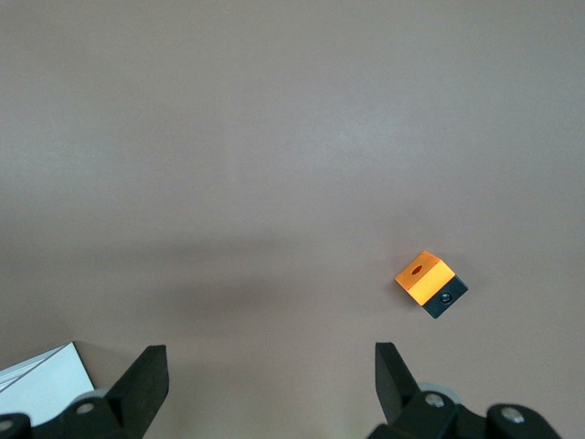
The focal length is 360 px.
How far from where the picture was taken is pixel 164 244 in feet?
2.00

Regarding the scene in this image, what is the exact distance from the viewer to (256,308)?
0.62m

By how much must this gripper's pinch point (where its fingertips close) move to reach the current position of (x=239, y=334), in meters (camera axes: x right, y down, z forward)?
(-0.087, 0.142, 0.465)

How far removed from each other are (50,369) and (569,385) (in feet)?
2.92

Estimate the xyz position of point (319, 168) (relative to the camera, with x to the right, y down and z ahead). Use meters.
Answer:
(0.041, -0.087, 0.589)

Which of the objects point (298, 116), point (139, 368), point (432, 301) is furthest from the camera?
point (298, 116)

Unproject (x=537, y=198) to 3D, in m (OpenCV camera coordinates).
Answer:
(0.406, -0.037, 0.587)

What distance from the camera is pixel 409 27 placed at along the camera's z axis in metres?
0.56

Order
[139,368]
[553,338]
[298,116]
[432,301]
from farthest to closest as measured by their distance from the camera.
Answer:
[553,338]
[298,116]
[432,301]
[139,368]

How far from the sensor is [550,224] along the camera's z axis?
592 millimetres

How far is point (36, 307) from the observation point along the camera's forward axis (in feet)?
2.06

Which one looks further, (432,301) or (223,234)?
(223,234)

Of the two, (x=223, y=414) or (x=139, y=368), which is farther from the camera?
(x=223, y=414)

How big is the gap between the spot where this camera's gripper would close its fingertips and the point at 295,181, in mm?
447

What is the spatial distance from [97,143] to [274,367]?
496 mm

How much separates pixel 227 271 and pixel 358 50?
16.70 inches

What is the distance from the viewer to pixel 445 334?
0.62 meters

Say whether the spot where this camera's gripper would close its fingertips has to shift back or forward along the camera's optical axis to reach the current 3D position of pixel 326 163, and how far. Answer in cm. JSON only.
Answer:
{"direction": "forward", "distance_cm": 42.4}

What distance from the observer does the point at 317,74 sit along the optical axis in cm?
56.8

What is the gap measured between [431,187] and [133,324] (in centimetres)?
57.1

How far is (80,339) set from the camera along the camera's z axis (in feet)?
2.08

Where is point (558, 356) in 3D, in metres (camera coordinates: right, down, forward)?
(0.469, 0.240, 0.623)

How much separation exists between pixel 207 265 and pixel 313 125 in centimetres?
29.8

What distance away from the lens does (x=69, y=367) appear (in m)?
0.60

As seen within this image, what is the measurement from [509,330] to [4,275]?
900mm

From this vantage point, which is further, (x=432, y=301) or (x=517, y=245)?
(x=517, y=245)

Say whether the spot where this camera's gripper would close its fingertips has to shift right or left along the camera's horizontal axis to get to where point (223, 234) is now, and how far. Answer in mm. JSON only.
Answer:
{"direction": "left", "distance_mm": 111}
